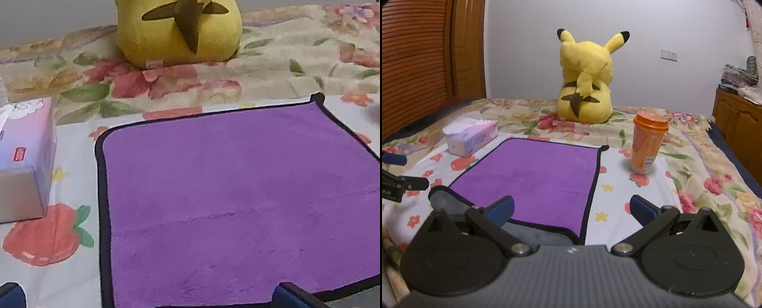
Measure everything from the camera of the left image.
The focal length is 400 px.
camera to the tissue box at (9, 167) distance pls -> ~31.5 cm.
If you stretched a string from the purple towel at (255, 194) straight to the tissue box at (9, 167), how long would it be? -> ~21.9 cm.
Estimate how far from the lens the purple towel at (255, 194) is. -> ~36.0 cm.
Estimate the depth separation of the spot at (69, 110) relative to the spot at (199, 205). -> ~24.0 cm.
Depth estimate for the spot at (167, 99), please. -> ~59.8 cm.
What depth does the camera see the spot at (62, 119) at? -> ~56.5 cm.
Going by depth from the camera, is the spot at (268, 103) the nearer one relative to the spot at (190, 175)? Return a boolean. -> False
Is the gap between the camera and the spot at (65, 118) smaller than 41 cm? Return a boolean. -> False
